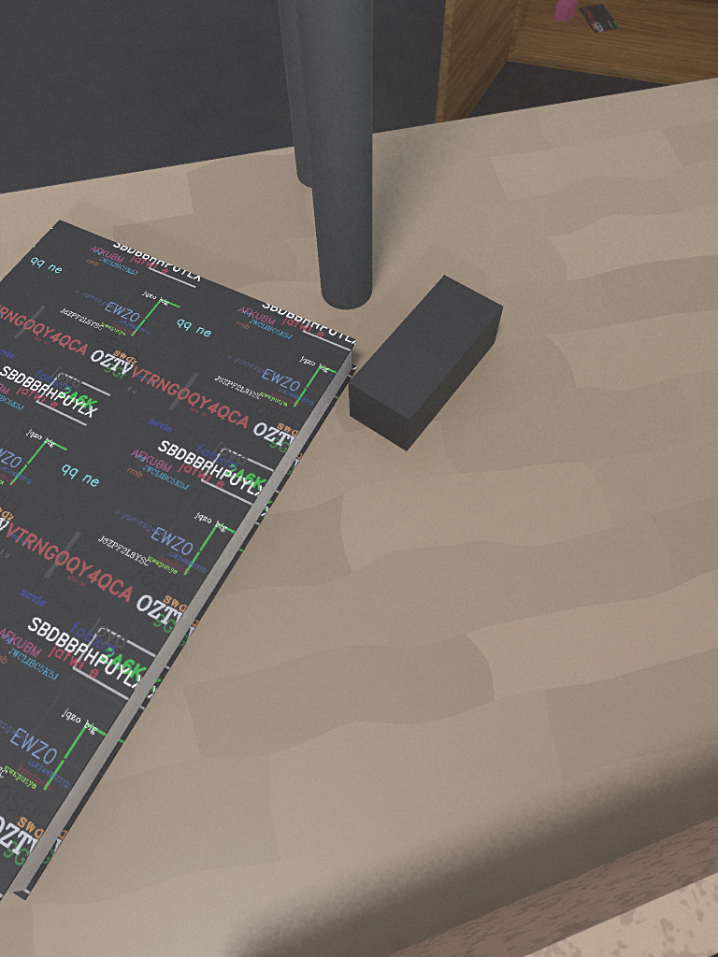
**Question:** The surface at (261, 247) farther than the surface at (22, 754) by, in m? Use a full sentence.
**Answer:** With the surface at (22, 754) set to zero depth, the surface at (261, 247) sits at 0.111 meters.

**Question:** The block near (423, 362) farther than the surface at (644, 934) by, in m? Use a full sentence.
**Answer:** With the surface at (644, 934) set to zero depth, the block near (423, 362) sits at 0.125 meters.

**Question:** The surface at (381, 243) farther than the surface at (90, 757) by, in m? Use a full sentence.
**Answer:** With the surface at (90, 757) set to zero depth, the surface at (381, 243) sits at 0.112 meters.

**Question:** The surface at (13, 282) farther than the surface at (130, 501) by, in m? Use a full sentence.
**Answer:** With the surface at (130, 501) set to zero depth, the surface at (13, 282) sits at 0.045 meters.

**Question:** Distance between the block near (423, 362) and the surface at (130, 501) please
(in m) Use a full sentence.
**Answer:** The direct distance between the block near (423, 362) and the surface at (130, 501) works out to 0.114 meters.

